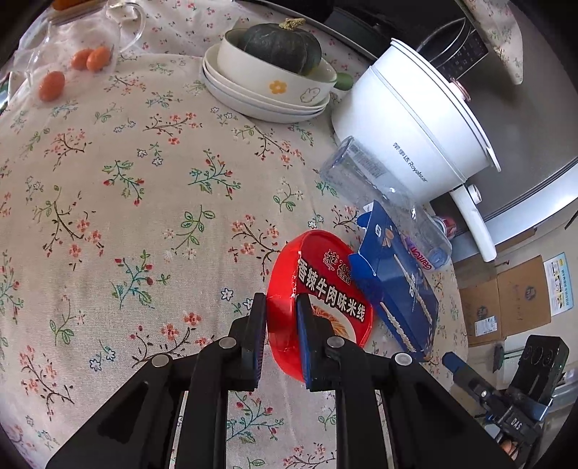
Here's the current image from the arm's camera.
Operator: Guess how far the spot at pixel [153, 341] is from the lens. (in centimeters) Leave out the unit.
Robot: 11.7
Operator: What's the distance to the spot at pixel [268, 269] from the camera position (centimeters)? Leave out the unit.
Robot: 16.7
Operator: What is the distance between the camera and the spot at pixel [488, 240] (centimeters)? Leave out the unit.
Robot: 34.6
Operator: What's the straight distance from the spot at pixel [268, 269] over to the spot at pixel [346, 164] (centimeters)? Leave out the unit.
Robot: 14.3
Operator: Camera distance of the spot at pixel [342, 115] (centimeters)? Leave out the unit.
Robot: 27.5
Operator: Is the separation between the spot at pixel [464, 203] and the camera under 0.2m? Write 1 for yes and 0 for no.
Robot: 0
